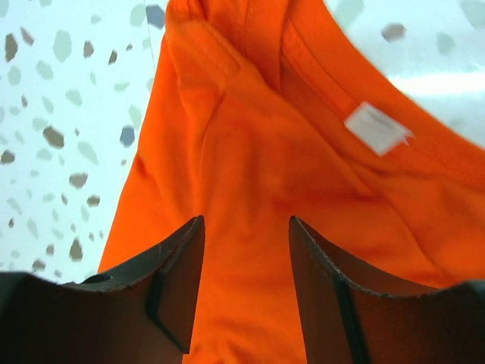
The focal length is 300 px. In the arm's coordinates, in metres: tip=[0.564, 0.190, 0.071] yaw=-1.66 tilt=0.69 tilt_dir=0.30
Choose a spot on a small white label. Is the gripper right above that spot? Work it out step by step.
Small white label: at (367, 123)
Going straight down, the gripper lands at: (265, 201)
Offset right in the picture ≈ 0.056 m
Offset up in the picture ≈ 0.048 m
Picture right, in the arm's axes = (cos(yaw), sin(yaw)) = (cos(-1.66), sin(-1.66)) = (-0.089, -0.996)
Picture up, in the arm's axes = (-sin(yaw), cos(yaw)) = (0.996, -0.089)
Move = offset right × picture right + offset up × picture up = 0.056 × (-0.089, -0.996) + 0.048 × (0.996, -0.089) = (0.043, -0.060) m
Target = tip + move = (0.564, 0.190) + (0.043, -0.060) = (0.607, 0.130) m
Length of the move = √(0.043² + (-0.060)²) = 0.074 m
Lined up (within 0.02 m)? 0.074 ≥ 0.02, so no
